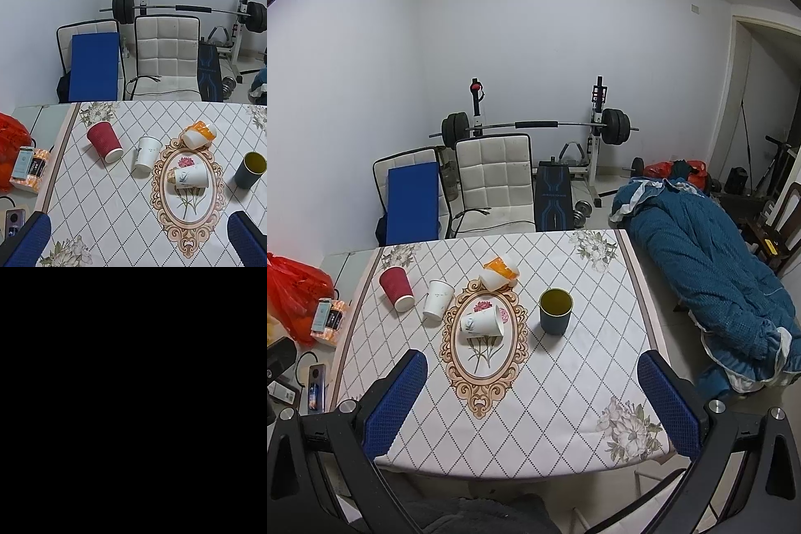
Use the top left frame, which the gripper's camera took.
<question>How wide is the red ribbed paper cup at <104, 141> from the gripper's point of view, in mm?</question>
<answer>roughly 75 mm</answer>
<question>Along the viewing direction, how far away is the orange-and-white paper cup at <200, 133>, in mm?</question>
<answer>roughly 620 mm</answer>
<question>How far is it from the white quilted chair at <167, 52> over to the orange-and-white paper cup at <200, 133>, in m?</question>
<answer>roughly 0.85 m</answer>
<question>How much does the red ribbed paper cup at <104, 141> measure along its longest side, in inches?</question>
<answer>roughly 5 in</answer>
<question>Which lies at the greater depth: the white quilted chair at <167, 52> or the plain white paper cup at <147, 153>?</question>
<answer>the white quilted chair</answer>
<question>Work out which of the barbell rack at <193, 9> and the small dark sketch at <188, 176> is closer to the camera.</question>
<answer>the small dark sketch</answer>
